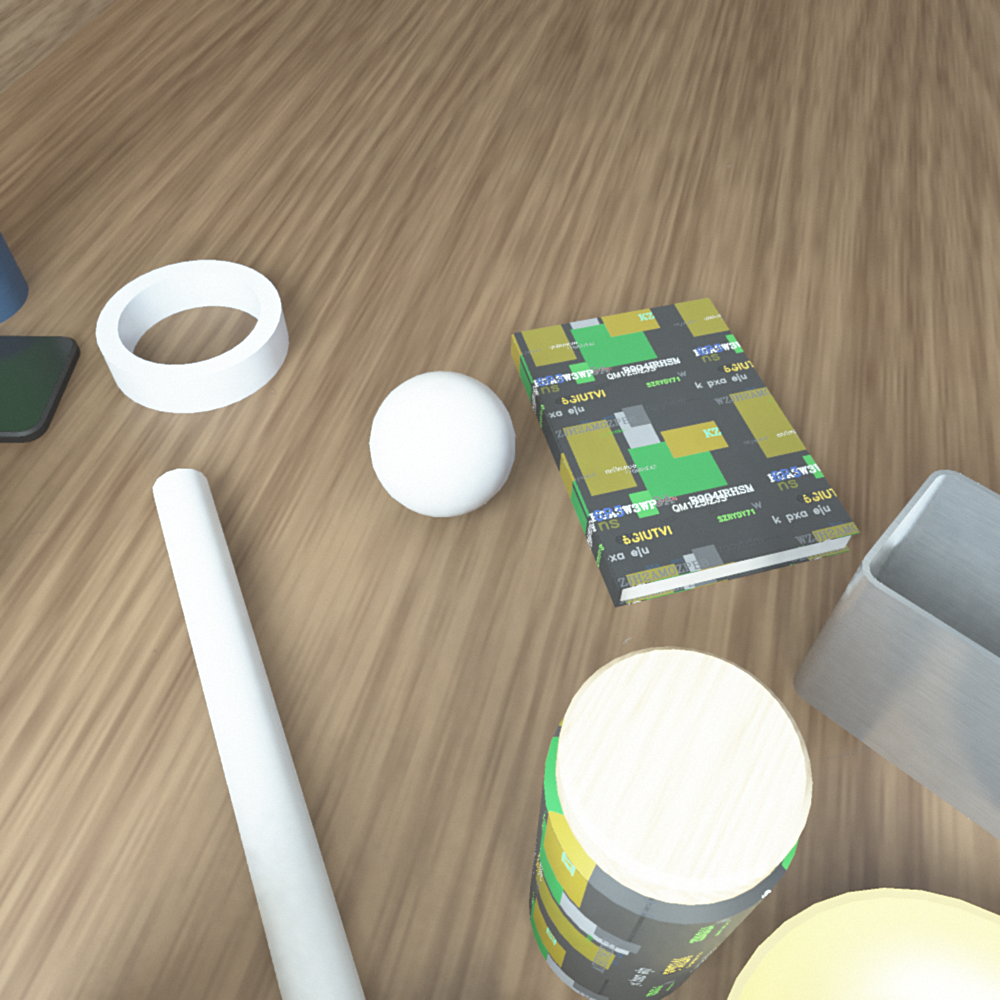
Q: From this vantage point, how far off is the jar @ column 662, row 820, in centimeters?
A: 19.5 cm
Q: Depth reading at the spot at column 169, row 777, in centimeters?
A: 34.8 cm
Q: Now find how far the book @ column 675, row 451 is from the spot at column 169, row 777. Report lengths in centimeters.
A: 26.8 cm
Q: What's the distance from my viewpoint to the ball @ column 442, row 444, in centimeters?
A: 37.7 cm
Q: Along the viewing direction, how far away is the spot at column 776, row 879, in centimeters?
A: 20.6 cm
